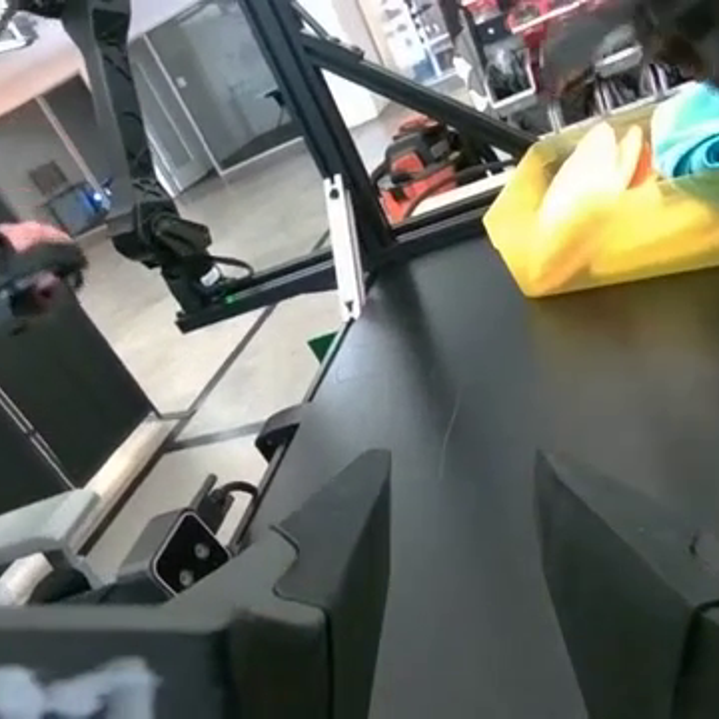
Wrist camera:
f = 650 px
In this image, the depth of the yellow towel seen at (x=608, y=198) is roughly forty-one centimetres.
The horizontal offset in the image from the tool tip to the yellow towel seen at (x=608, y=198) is twelve centimetres to the right.
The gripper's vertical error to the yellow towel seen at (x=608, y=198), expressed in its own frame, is one centimetre up.
